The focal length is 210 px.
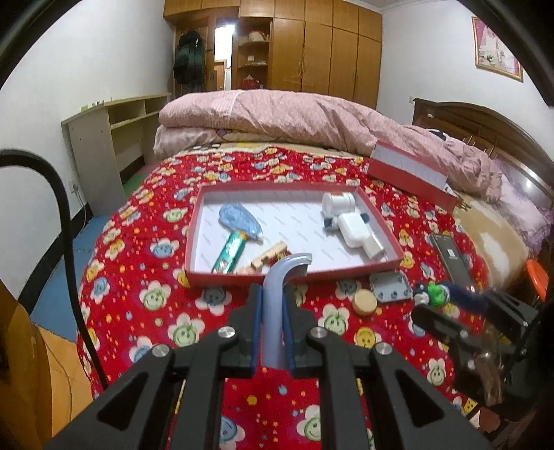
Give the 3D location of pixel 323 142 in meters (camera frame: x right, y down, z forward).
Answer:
(0.219, -0.375, 0.767)

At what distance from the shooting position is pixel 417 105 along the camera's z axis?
1.604 metres

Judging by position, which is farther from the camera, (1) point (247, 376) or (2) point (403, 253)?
(2) point (403, 253)

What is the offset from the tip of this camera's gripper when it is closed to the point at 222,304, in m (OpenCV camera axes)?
(-0.050, 0.040, 0.091)

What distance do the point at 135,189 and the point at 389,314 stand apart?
6.133 feet

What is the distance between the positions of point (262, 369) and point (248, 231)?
0.178 m

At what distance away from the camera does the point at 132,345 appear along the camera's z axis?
168mm

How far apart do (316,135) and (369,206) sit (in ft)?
1.767

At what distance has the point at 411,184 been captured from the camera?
447 mm

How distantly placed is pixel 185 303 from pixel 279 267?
0.148m

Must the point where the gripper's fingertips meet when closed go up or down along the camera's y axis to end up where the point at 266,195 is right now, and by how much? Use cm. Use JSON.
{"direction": "up", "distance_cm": 10.4}

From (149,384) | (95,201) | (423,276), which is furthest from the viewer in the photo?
(95,201)

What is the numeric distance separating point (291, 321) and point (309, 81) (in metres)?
3.092

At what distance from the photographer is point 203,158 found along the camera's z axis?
1.814 ft

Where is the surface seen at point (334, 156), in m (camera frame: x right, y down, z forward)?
(0.218, -0.265, 0.644)

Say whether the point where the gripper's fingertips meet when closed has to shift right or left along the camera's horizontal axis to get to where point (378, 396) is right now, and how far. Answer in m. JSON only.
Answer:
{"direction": "right", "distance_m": 0.038}

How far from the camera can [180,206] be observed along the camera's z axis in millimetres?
339

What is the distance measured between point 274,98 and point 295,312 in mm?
926

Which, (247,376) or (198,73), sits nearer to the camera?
(247,376)

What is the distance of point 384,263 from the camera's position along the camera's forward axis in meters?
0.241

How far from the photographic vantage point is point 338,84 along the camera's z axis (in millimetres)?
2296

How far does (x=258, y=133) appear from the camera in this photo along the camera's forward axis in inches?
29.34

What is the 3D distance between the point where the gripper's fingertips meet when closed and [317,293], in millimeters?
127

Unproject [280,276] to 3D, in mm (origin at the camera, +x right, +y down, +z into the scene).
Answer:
(7, 23, 119)

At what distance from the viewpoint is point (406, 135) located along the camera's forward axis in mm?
716

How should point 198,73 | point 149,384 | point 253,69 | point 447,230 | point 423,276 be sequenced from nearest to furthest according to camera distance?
1. point 149,384
2. point 423,276
3. point 447,230
4. point 198,73
5. point 253,69

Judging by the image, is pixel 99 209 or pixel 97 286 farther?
pixel 99 209
